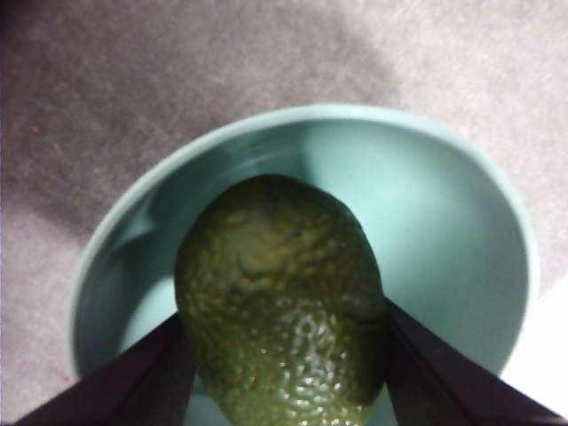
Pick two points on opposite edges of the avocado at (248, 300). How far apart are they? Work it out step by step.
Actual size ≈ 5.0 cm
Edge pixels: (176, 300), (383, 300)
Size in the image = 383 - 176 = 207 px
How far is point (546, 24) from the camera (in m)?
0.138
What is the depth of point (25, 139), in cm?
12.6
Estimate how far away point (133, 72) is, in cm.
12.4
